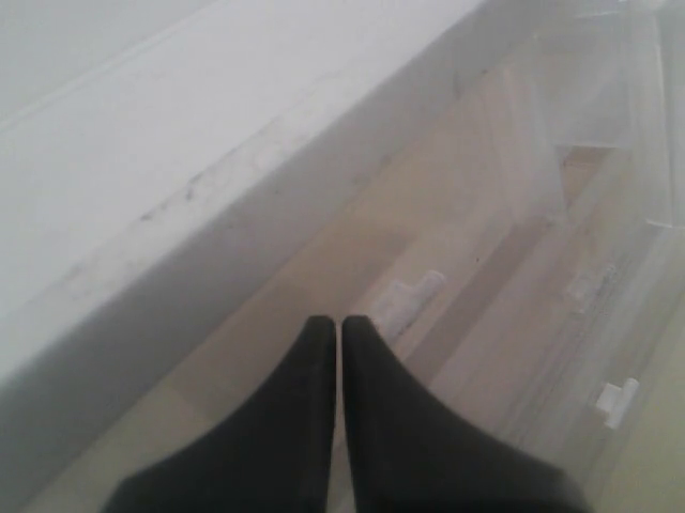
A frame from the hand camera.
Prompt: The point at (320, 169) — depth? Measure in centimeters. Tell me briefly.
Response: Looks like 10.6 centimetres.

Prompt: Depth of the point at (75, 451) from the viewer? Measure in centimeters. Tell me briefly.
Response: It's 8.2 centimetres away.

Prompt: Is the point at (348, 75) at less than 5.6 centimetres from the camera? Reply YES or NO.
Response: NO

Prompt: What depth does the camera see the point at (434, 433) at? Measure in centimeters. Tell me briefly.
Response: Approximately 6.7 centimetres.

Prompt: Nearer to camera: the point at (409, 84), or the point at (261, 182)? Tell me briefly.
Response: The point at (261, 182) sits closer.

Prompt: What's the distance from my viewpoint to the point at (37, 475)? Measure in centimeters. Tell me briefly.
Response: Somewhere near 7.9 centimetres.

Prompt: Give an estimate of the distance between the point at (320, 169) and the point at (434, 433). Measure in centimeters. Tell me briefly.
Response: 5.7 centimetres or so.

